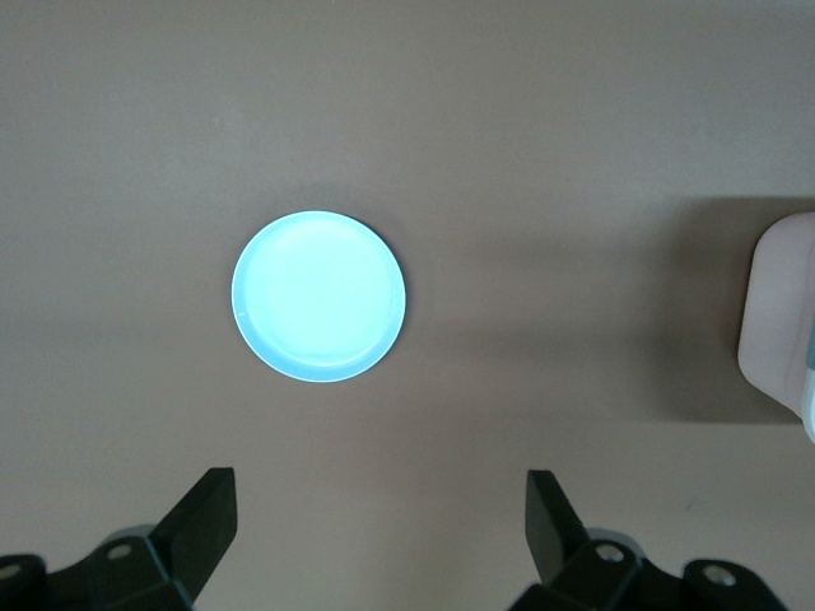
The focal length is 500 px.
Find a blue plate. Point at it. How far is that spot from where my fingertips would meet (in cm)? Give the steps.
Where the fingertips would meet: at (380, 497), depth ~ 16.4 cm
Blue plate: at (318, 297), depth ~ 54.0 cm
Ahead = object depth - fingertip depth = 54.0 - 16.4 = 37.6 cm
Right of the fingertips ~ -9.1 cm
Down from the fingertips ~ -7.7 cm
Distance = sqrt(ahead**2 + right**2 + down**2) = sqrt(37.6**2 + (-9.1)**2 + (-7.7)**2) = 39.4 cm
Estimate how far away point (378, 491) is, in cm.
59.6
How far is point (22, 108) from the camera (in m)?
0.51
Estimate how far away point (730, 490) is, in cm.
59.3
